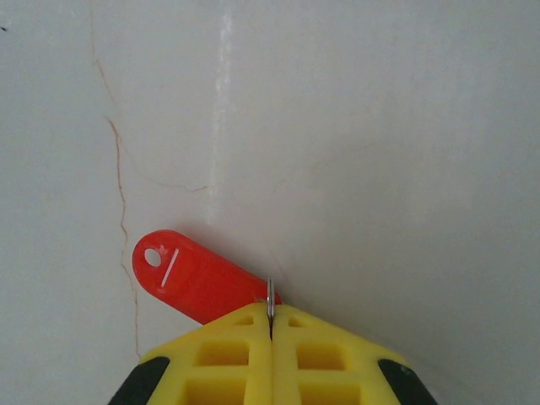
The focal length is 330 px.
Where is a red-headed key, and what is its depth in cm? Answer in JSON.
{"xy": [194, 280], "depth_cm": 9.7}
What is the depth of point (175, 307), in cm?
10.1
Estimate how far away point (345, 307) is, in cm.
9.5
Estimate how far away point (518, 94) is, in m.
0.08
